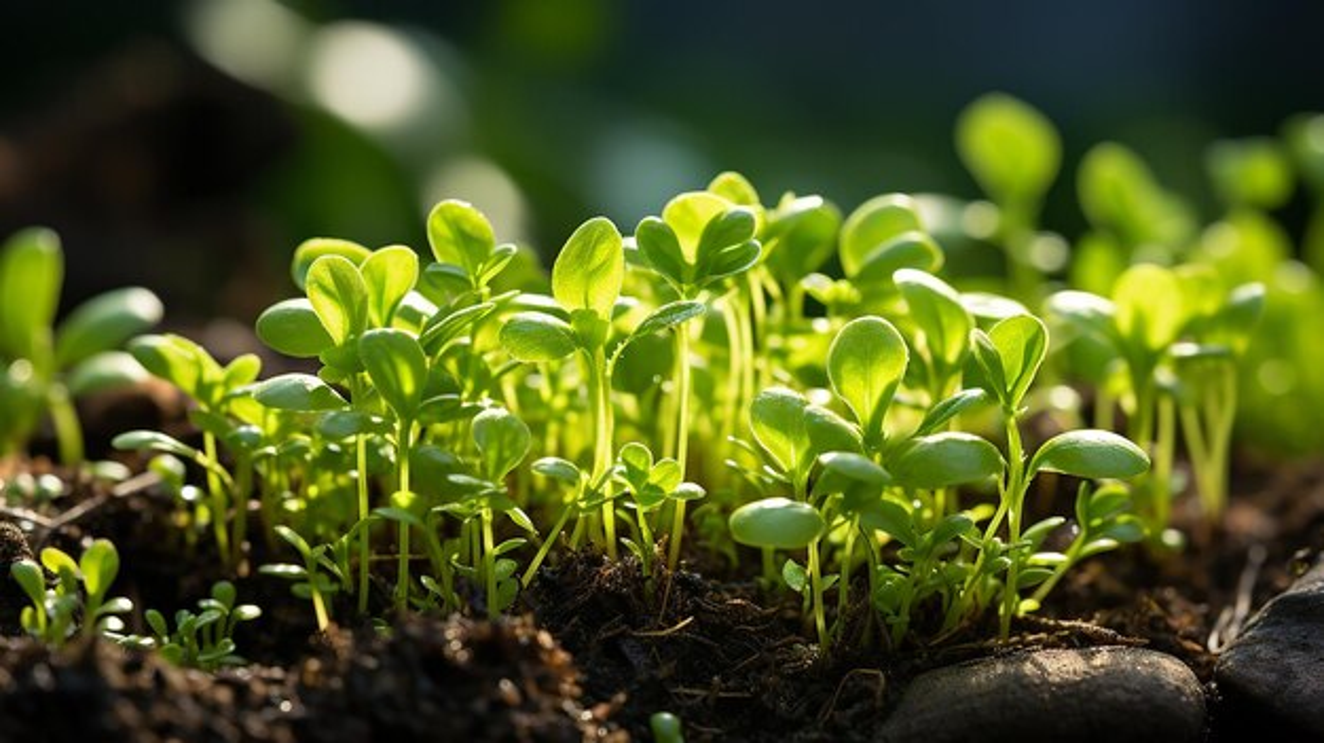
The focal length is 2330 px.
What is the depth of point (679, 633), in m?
0.304
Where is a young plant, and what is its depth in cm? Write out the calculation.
Location: (694, 276)
Opposite edges: (669, 568), (703, 191)
Span in the image = sqrt((703 - 669)**2 + (568 - 191)**2) = 379 px
Actual span ~ 4.9 cm
Distance = focal length * actual span / span in the image = 2330 * 4.9 / 379 = 30.1 cm
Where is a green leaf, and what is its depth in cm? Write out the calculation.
Location: (868, 369)
Opposite edges: (868, 318), (868, 437)
Span in the image = 437 - 318 = 119 px
Actual span ~ 1.5 cm
Distance = focal length * actual span / span in the image = 2330 * 1.5 / 119 = 29.4 cm
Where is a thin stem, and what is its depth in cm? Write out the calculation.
Location: (679, 441)
Opposite edges: (673, 570), (684, 322)
Span in the image = sqrt((684 - 673)**2 + (570 - 322)**2) = 248 px
Actual span ~ 3.3 cm
Distance = focal length * actual span / span in the image = 2330 * 3.3 / 248 = 31.0 cm
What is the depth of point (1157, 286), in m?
0.338
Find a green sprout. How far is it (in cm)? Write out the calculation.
Location: (199, 631)
Opposite edges: (121, 644), (261, 612)
Span in the image = sqrt((261 - 121)**2 + (644 - 612)**2) = 144 px
Actual span ~ 1.8 cm
Distance = focal length * actual span / span in the image = 2330 * 1.8 / 144 = 29.1 cm
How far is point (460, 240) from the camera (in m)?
0.308
